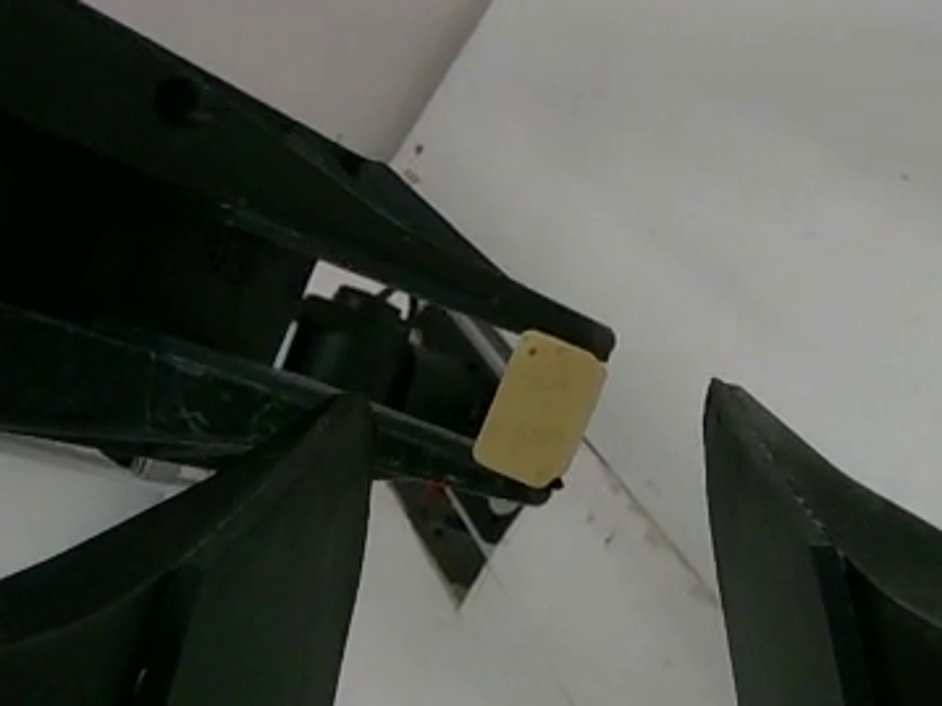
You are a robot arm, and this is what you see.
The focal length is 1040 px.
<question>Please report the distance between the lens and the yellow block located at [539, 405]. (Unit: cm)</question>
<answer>16.3 cm</answer>
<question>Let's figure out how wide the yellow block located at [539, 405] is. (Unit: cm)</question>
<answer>1.5 cm</answer>
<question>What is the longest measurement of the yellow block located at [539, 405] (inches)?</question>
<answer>0.9 in</answer>
